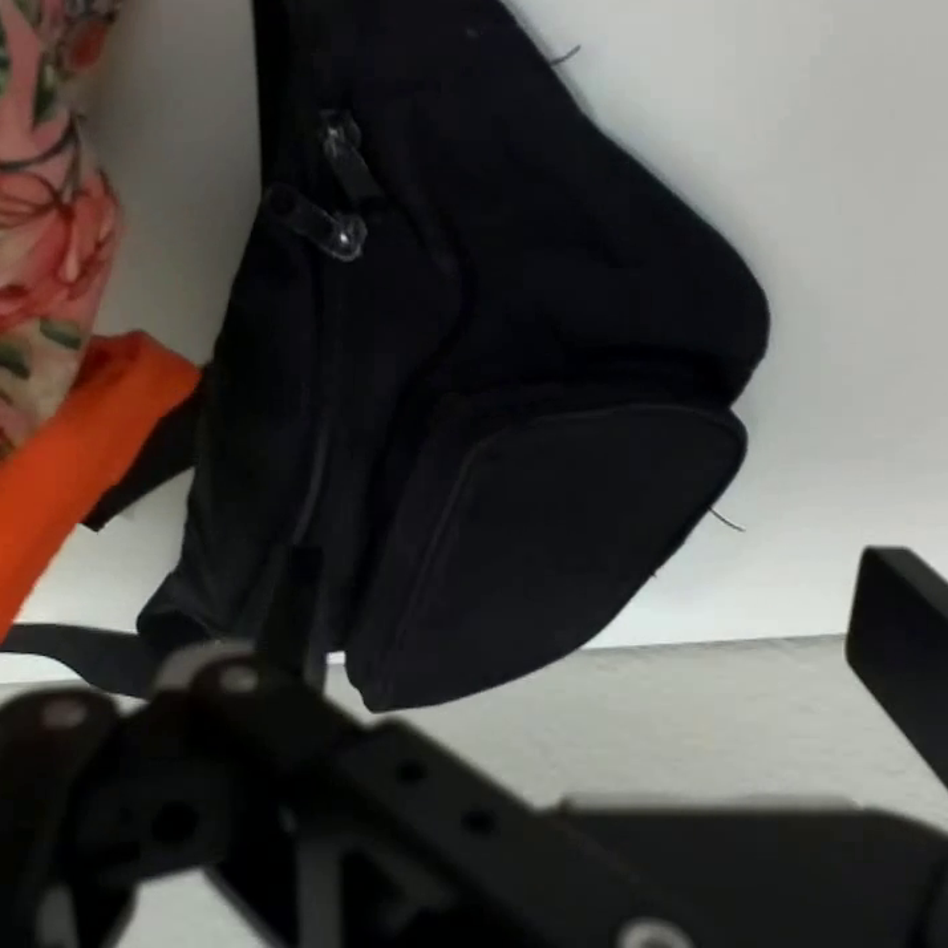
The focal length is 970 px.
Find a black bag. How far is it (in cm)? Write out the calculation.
Position in the image: (486, 355)
Endpoints: (229, 313), (729, 405)
Span in pixels = sqrt((729 - 229)^2 + (405 - 313)^2) = 508 px
Actual span ≈ 16.0 cm
Distance = focal length * actual span / span in pixels = 970 * 16.0 / 508 = 30.6 cm
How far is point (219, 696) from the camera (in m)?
0.111
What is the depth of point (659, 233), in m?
0.277
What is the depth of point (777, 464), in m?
0.355
